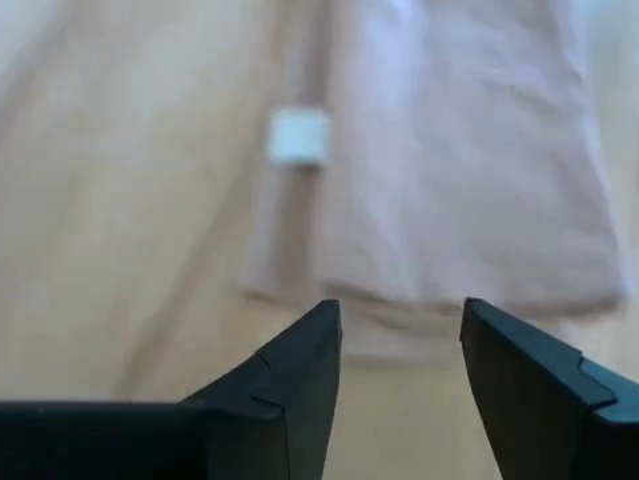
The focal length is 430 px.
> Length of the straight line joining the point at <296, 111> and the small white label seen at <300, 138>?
0.013 metres
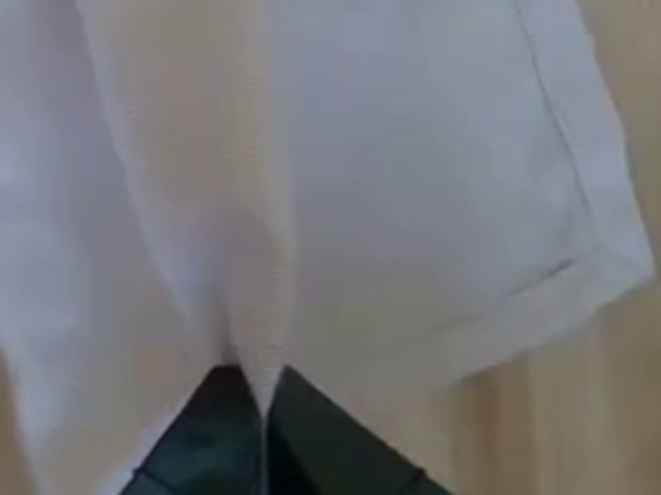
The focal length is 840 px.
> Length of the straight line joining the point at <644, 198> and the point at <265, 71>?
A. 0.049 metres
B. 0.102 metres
B.
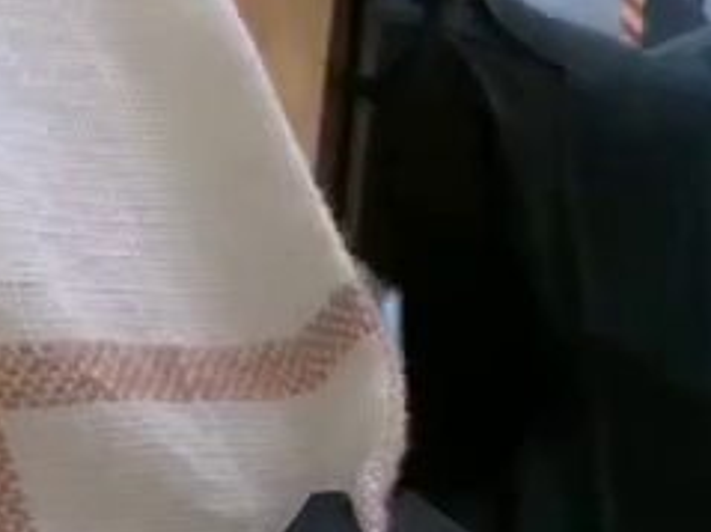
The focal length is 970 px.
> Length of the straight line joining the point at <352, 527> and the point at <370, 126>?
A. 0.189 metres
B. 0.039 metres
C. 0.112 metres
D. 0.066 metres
A.
